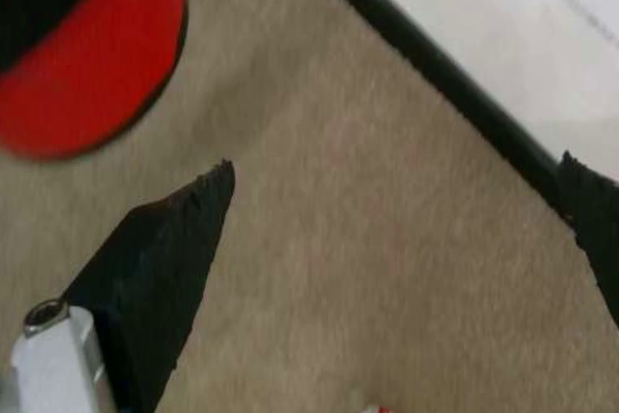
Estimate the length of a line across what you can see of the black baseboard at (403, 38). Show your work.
Real size ≈ 4.4 cm
Edges: (395, 47), (417, 25)
Size in pixels = √((417 - 395)² + (47 - 25)²) = 31 px
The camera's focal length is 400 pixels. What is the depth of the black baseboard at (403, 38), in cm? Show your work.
Distance from the camera = focal length × real size / size in pixels = 400 × 4.4 / 31 = 56.8 cm
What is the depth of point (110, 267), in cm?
7.8
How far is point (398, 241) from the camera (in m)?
0.52
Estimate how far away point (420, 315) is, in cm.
49.0
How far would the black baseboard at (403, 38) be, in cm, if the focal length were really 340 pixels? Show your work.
Distance from the camera = focal length × real size / size in pixels = 340 × 4.4 / 31 = 48.3 cm
